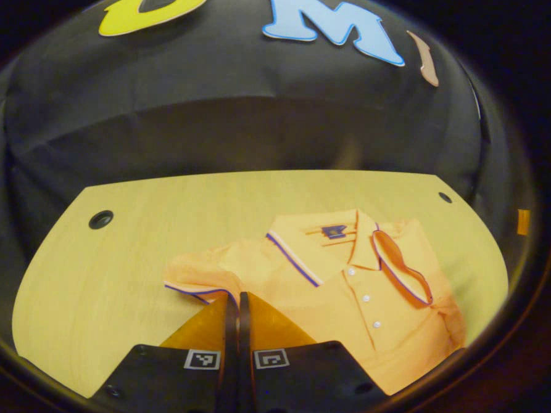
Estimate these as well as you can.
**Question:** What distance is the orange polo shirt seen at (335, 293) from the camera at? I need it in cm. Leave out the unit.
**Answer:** 20.5

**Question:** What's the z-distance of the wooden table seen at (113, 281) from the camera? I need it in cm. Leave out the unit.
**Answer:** 17.3

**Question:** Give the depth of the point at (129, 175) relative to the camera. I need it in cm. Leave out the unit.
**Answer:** 38.4

